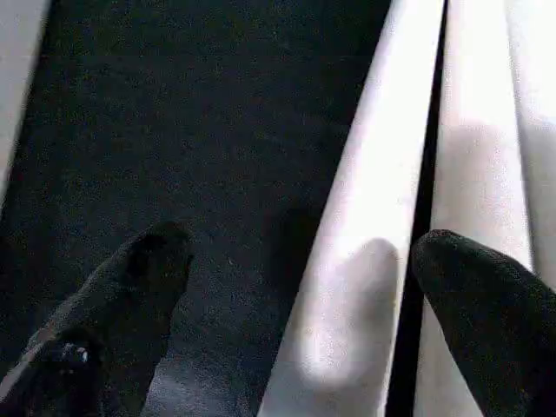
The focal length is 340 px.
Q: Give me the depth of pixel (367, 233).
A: Along the camera's viewing axis, pixel (367, 233) is 11.1 centimeters out.
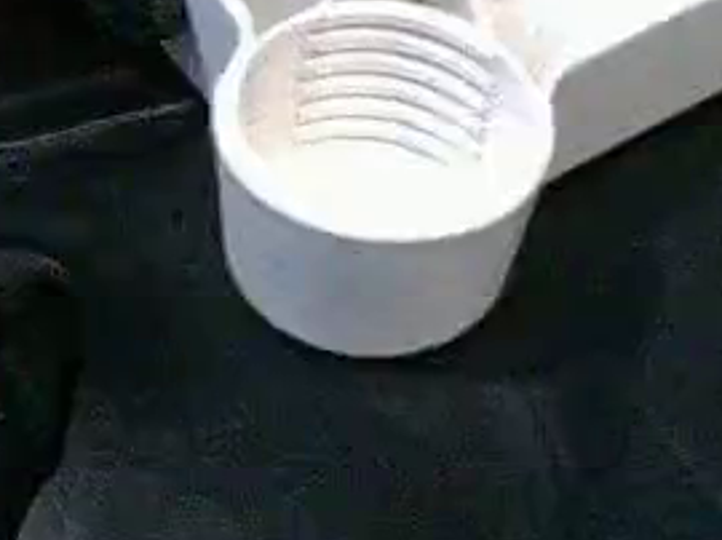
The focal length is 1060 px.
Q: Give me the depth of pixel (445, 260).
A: Along the camera's viewing axis, pixel (445, 260) is 19.7 centimeters out.
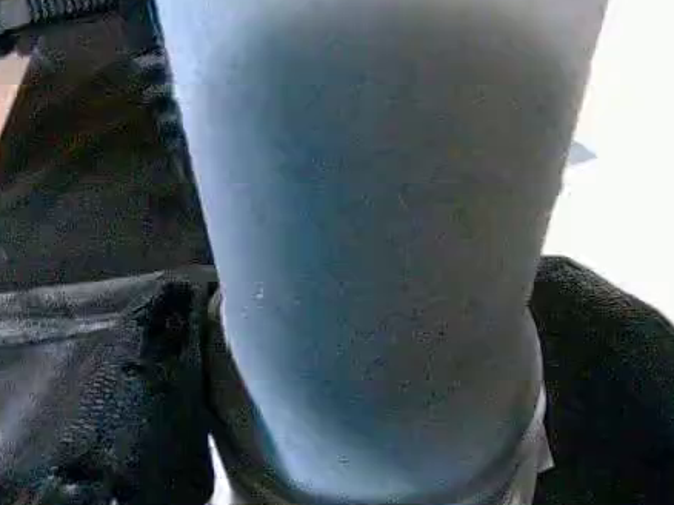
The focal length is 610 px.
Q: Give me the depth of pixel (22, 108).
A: Along the camera's viewing axis, pixel (22, 108) is 24.7 centimeters out.
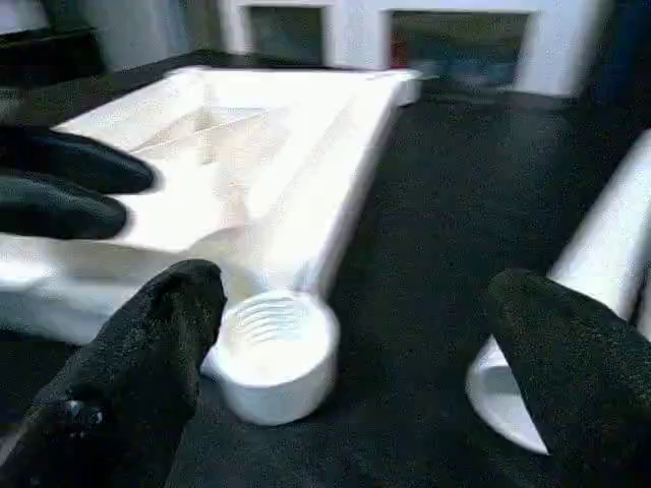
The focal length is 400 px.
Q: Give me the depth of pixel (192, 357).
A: Along the camera's viewing axis, pixel (192, 357) is 8.2 centimeters out.
